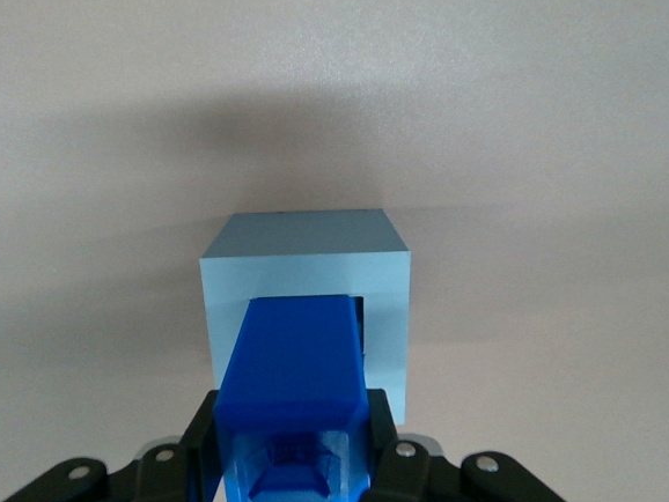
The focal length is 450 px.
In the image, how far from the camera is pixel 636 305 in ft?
0.974

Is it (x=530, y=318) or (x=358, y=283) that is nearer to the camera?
(x=358, y=283)

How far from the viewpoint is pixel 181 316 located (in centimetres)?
28.5

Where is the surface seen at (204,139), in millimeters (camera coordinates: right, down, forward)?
(-74, -63, 251)

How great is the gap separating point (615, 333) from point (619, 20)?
0.195 meters

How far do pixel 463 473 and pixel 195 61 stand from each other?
230 millimetres

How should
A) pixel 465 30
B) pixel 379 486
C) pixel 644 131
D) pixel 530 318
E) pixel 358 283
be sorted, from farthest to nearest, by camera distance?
pixel 530 318 → pixel 644 131 → pixel 465 30 → pixel 358 283 → pixel 379 486

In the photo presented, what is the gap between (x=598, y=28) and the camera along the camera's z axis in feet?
0.795

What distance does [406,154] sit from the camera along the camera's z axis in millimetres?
259

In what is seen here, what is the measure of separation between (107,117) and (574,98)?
26.4 cm

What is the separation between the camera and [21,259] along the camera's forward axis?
0.879ft

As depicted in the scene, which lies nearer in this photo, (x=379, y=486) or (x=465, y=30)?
(x=379, y=486)

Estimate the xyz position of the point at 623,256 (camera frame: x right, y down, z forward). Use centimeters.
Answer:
(18.4, 0.3, 28.5)

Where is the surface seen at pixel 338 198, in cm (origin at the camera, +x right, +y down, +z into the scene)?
(0.2, -3.1, 26.5)

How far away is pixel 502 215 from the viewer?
0.273 metres

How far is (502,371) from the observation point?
0.308 m

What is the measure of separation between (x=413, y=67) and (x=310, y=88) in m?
0.058

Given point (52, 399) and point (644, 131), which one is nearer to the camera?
point (644, 131)

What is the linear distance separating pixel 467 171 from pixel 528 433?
0.657ft

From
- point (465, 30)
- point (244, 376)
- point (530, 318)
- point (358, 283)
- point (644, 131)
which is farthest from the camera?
point (530, 318)

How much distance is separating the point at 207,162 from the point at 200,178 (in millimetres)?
10

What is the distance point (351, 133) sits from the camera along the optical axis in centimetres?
25.4

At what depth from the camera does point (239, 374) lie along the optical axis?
0.468 feet
